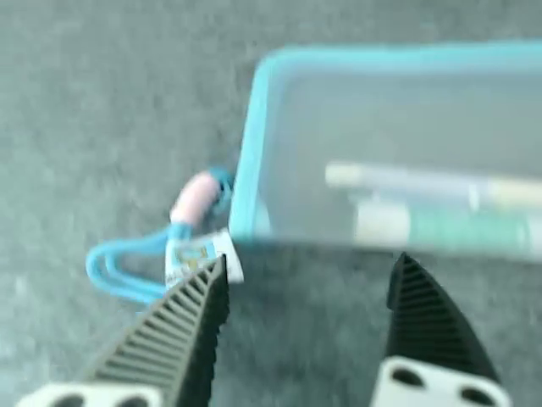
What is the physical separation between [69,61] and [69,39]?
23 millimetres

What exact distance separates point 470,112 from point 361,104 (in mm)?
56

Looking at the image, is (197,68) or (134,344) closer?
(134,344)

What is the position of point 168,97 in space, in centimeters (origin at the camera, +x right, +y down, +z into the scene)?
(-6.0, -6.4, 22.7)

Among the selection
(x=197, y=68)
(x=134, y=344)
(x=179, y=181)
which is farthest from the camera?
(x=197, y=68)

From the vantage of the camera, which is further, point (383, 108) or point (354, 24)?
point (354, 24)

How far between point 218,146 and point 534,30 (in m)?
0.201

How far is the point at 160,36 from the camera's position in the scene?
255mm

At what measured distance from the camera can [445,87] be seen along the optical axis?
0.211 meters

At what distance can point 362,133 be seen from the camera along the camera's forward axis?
7.91 inches

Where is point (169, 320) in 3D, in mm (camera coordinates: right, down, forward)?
(-25, 28, 95)

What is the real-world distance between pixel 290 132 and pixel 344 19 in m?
0.098

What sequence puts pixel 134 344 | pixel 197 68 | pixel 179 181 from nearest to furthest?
pixel 134 344 → pixel 179 181 → pixel 197 68

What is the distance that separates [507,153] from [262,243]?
5.02 inches

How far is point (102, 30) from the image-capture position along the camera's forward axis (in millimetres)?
264

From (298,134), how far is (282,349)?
10.9 centimetres

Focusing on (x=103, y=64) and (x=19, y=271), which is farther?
(x=103, y=64)

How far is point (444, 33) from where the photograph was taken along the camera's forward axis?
9.16 inches

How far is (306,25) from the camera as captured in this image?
248mm

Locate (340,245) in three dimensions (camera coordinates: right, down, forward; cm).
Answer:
(3.1, 1.8, 17.2)

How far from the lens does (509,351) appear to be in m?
0.147

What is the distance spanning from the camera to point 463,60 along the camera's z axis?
21.9 centimetres

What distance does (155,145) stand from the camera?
21.0cm
